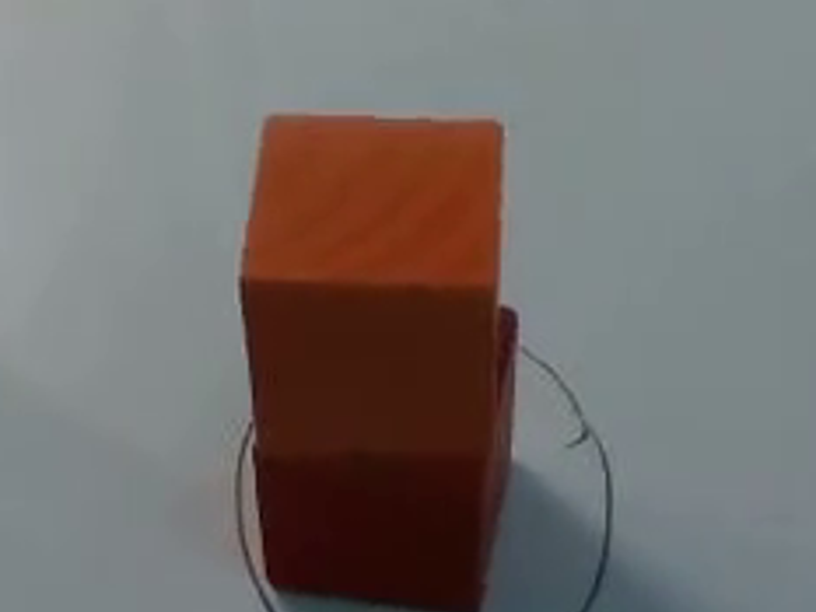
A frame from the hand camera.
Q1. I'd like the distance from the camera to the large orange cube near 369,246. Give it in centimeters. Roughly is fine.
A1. The large orange cube near 369,246 sits about 41cm away.

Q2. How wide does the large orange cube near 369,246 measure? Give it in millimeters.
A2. My estimate is 49mm.

